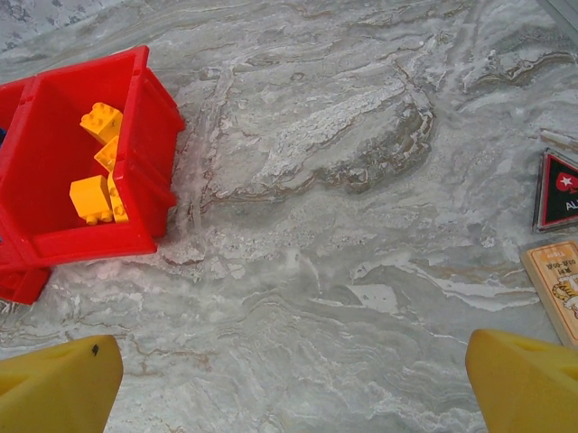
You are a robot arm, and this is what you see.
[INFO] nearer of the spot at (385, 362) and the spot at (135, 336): The spot at (385, 362)
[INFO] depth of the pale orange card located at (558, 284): 8.4 inches
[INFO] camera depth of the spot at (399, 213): 10.7 inches
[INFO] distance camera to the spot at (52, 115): 13.1 inches
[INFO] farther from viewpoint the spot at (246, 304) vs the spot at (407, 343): The spot at (246, 304)
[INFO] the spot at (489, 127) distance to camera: 11.2 inches
